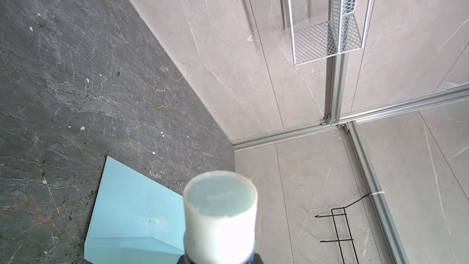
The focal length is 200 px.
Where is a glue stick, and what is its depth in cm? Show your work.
Location: (209, 252)
Opposite edges: (185, 256), (253, 256)
Apparent size = 253 − 185 = 68 px
Actual size ≈ 2.2 cm
Distance = focal length × actual size / apparent size = 200 × 2.2 / 68 = 6.5 cm
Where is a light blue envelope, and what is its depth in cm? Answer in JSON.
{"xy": [133, 241], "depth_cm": 30.3}
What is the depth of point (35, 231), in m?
0.20
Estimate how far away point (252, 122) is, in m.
0.82
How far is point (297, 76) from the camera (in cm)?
62.5
